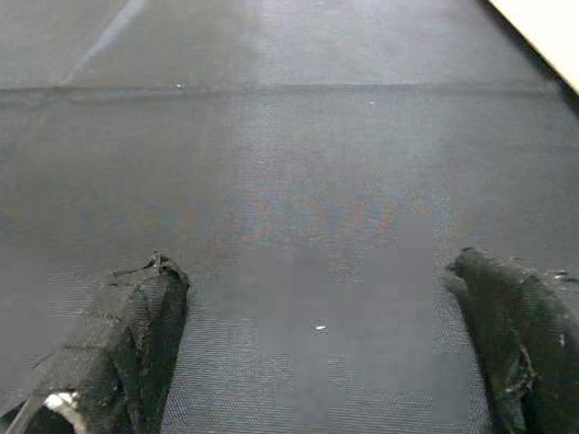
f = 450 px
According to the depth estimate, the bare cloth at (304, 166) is 156mm from the camera.
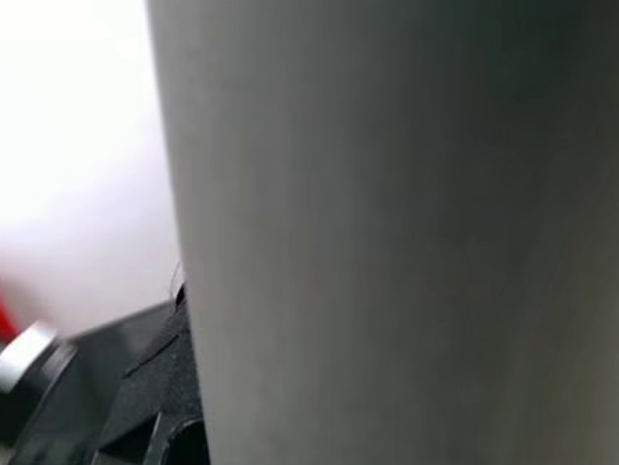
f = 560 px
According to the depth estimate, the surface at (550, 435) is 58mm from the camera.
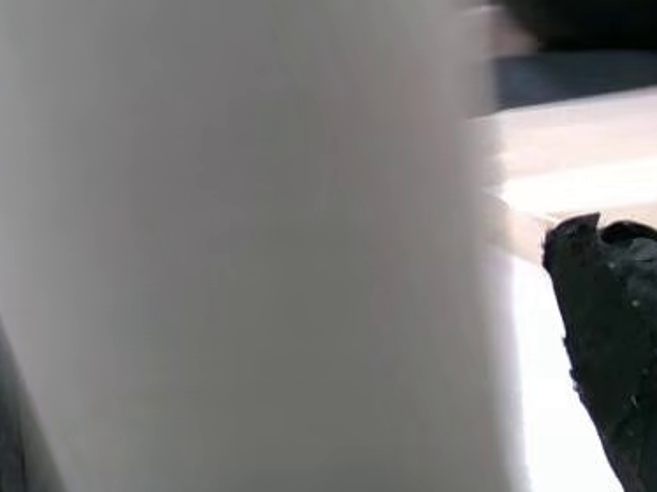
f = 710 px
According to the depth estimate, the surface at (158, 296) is 57mm from the camera.
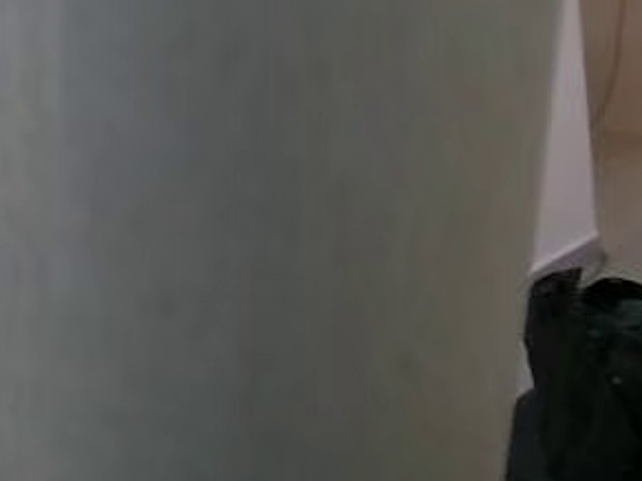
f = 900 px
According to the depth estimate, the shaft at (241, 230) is 53mm from the camera.
